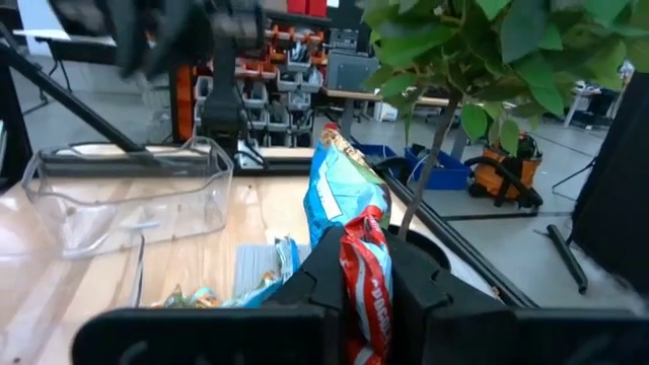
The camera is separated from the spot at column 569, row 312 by 35mm.
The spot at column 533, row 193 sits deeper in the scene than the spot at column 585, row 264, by 565mm.
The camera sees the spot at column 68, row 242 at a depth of 499mm.
